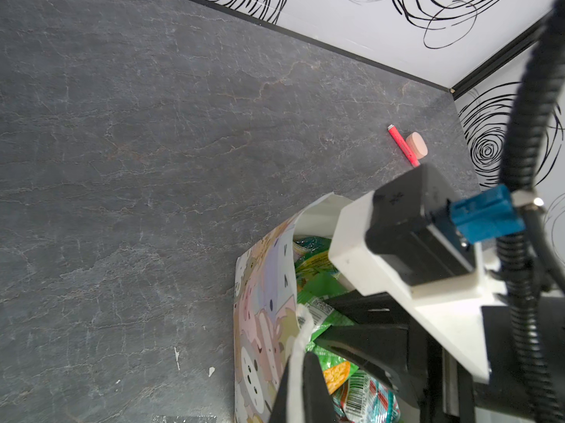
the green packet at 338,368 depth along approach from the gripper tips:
6.3 cm
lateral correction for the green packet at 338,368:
right
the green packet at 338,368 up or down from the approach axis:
down
